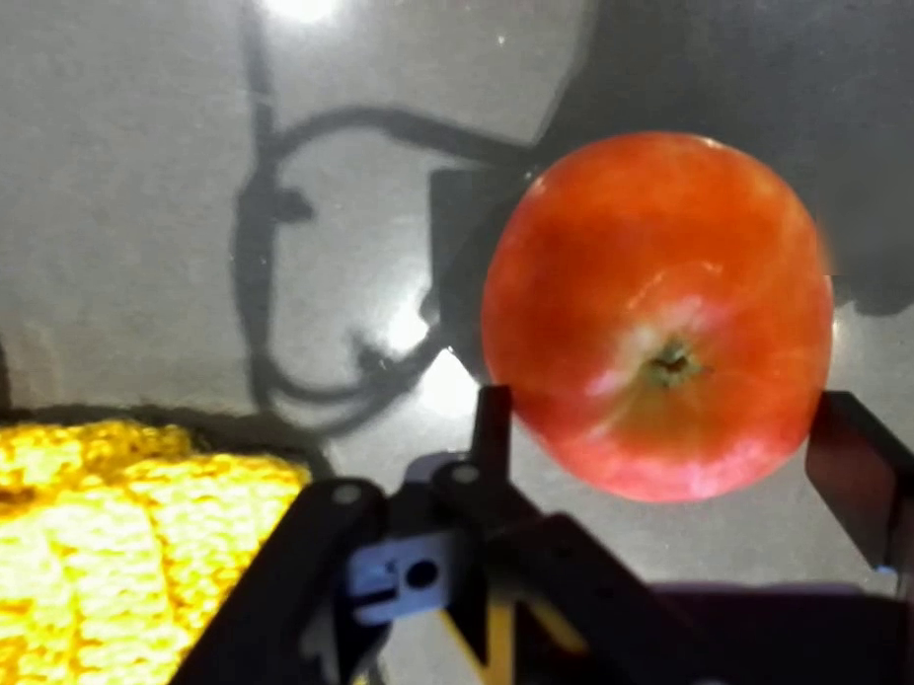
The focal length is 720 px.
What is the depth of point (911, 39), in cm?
20.3
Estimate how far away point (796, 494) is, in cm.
23.9
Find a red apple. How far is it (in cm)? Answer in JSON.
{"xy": [658, 282], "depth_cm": 13.8}
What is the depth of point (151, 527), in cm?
20.1
